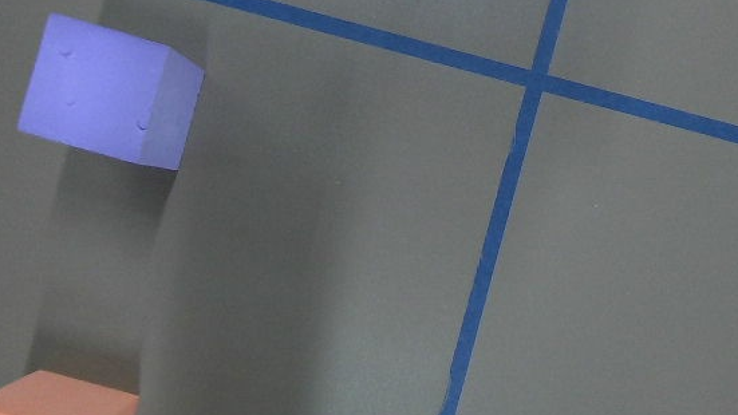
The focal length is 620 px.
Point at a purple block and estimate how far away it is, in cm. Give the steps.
Location: (111, 94)
Opposite edges: (96, 151), (129, 35)
Size in the image = √((129 - 96)² + (151 - 35)²) = 121 px
Physical size ≈ 5.9 cm
Depth = focal length · physical size / size in the image = 620 · 5.9 / 121 = 30.2 cm
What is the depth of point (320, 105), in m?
0.36
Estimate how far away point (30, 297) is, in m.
0.36
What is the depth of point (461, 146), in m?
0.37
